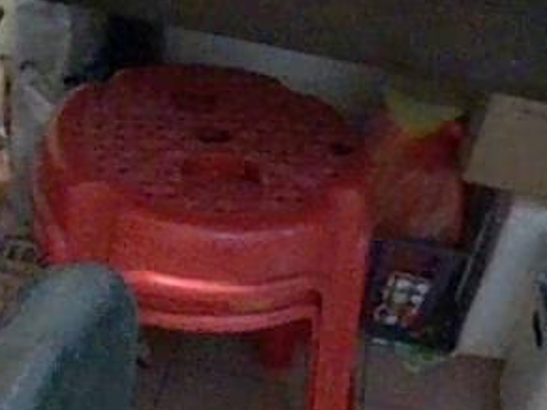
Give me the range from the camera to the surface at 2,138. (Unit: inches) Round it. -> approximately 44 inches
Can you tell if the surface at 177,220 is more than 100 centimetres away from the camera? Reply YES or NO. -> NO
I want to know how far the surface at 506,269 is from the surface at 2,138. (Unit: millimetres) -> approximately 732 millimetres
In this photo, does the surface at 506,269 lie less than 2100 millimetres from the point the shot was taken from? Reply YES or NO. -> YES
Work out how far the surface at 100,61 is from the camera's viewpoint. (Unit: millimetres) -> approximately 1101 millimetres
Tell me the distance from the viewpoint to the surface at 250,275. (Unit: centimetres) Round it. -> approximately 61 centimetres
